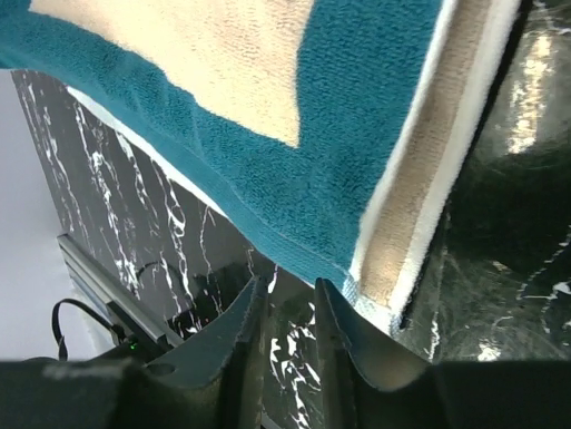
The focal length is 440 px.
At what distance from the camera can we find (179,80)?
215 mm

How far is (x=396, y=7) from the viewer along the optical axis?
0.406ft

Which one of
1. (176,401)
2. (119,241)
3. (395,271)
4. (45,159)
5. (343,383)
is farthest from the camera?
(45,159)

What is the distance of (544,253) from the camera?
12.3 centimetres

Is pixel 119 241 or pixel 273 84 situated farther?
pixel 119 241

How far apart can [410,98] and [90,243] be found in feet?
1.622

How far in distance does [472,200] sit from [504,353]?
0.054 metres

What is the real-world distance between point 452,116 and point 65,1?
26.0cm

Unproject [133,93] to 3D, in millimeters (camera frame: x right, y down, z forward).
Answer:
(-84, -67, 245)

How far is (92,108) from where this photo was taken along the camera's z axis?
0.357 m

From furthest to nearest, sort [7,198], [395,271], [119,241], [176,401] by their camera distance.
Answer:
[7,198] → [119,241] → [395,271] → [176,401]

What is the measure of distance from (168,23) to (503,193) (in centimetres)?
17.0

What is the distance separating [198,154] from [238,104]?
52 mm

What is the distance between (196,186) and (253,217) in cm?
7.0

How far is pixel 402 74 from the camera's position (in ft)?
0.422

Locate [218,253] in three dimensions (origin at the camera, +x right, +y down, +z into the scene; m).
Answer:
(-0.043, 0.025, 0.281)

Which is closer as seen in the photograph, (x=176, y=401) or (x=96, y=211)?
(x=176, y=401)

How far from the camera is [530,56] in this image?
0.361 ft

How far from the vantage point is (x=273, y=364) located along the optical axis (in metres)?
0.275

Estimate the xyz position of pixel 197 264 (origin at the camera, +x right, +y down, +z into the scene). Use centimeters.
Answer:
(-6.3, 3.6, 31.2)

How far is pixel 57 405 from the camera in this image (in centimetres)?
3.2

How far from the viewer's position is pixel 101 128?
36.8cm
